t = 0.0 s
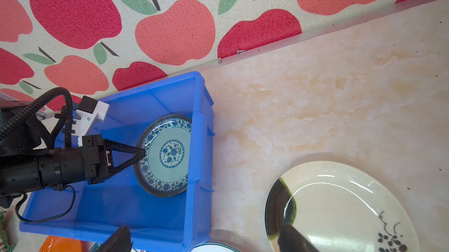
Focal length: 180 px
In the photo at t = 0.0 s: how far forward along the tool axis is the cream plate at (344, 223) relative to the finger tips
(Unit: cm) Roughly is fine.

9 cm.

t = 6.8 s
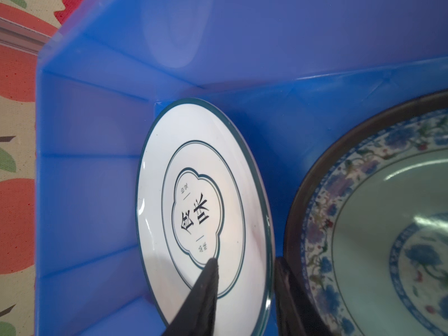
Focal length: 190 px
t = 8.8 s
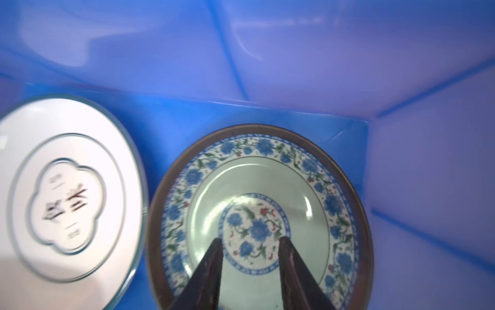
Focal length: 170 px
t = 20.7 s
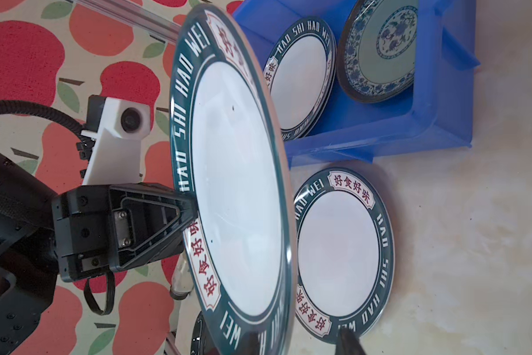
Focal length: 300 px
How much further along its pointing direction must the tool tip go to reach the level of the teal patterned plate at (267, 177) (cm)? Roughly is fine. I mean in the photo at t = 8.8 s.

4 cm.

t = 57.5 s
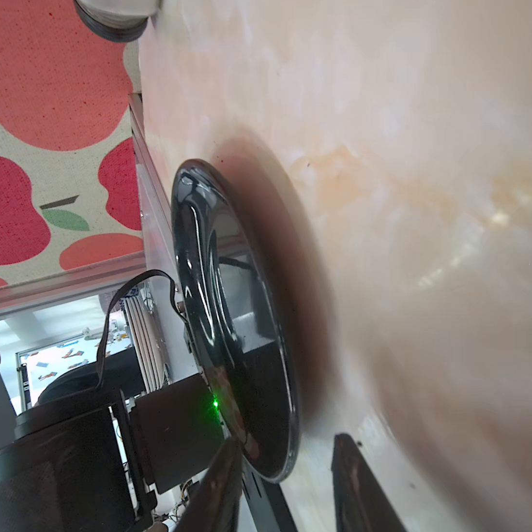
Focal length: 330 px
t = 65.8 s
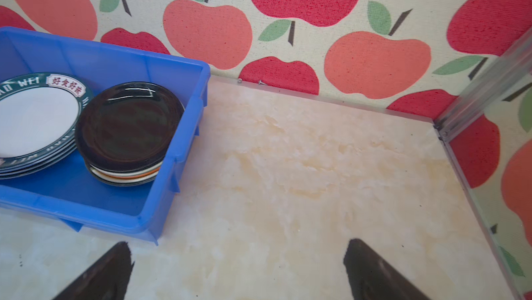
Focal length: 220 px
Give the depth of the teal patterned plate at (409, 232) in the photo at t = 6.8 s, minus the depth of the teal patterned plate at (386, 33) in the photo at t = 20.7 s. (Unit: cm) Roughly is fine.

-24 cm.

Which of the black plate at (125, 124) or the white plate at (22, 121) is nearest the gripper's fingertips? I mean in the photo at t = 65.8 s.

The black plate.

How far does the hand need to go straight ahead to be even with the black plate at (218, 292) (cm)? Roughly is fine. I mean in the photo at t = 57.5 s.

9 cm.

